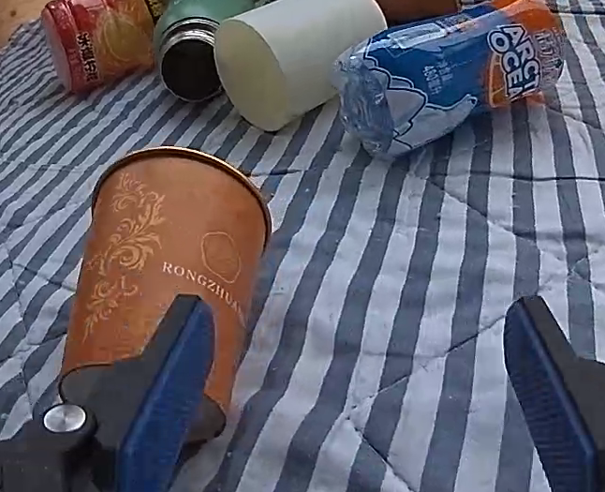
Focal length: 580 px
In this image, the depth of the spot at (409, 300) is roughly 8.7 in.
The camera depth at the spot at (547, 338) is 3.8 in.
Looking at the spot at (97, 255) and the spot at (364, 336), what sits nearer the lens is the spot at (97, 255).
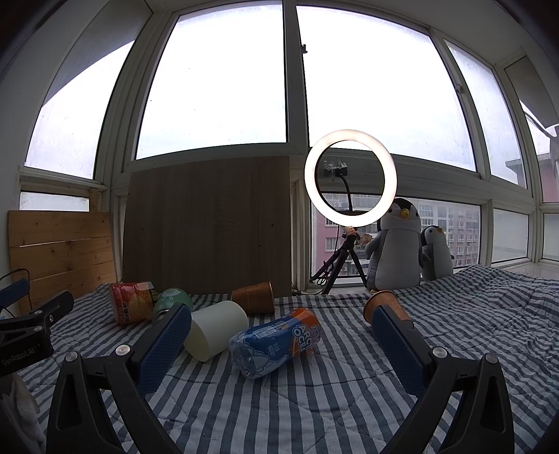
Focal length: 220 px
In this image, the depth of the spot at (217, 229) is roughly 22.7 in.
The camera depth at the spot at (377, 349) is 11.1 in.
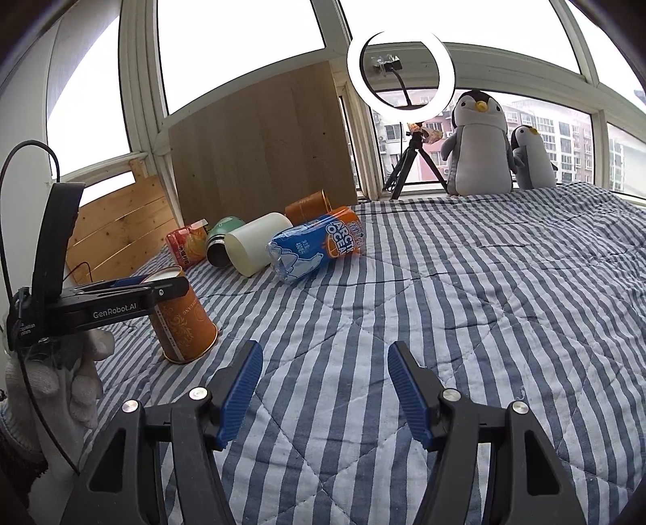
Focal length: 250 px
In this image, the depth of the spot at (162, 105) is roughly 22.6 in.
The camera depth at the spot at (498, 215) is 14.7 in.
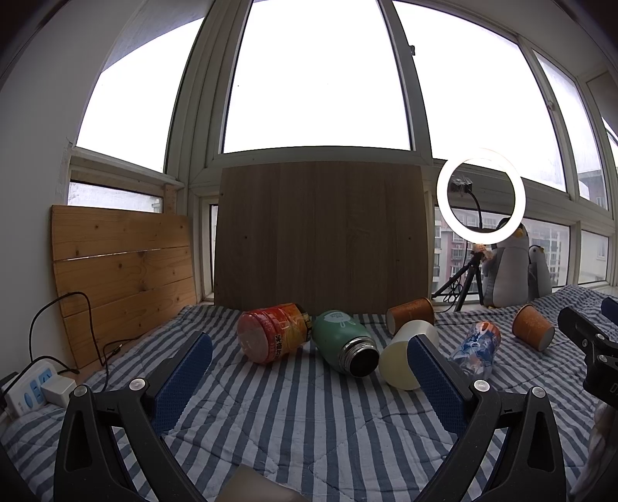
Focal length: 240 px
In this image, the depth of the spot at (345, 178) is roughly 22.6 in.
The camera depth at the spot at (114, 345) is 12.5 in.
